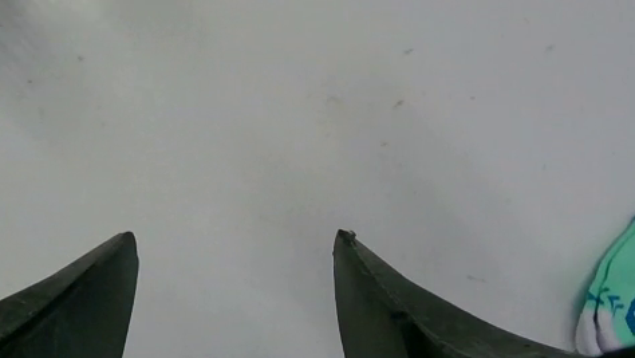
Q: The sock seen at 626,309 within 93 cm of the fingers' ends?
A: Yes
